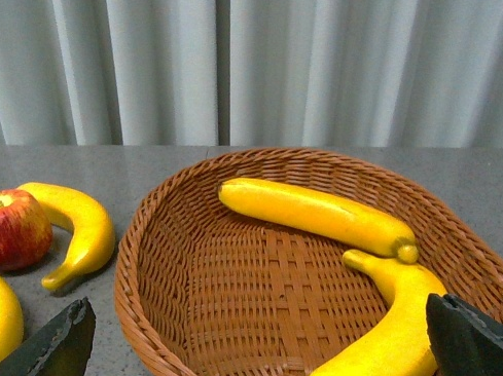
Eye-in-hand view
### Nearer to camera: the straight banana near x=313, y=213, or the curved banana near x=379, y=363?
the curved banana

### What is the true length of the straight banana near x=313, y=213, not its size in pixels? Answer in centimeters.
17.8 centimeters

### Find the true width of the straight banana near x=313, y=213. Answer in centimeters.
3.9 centimeters

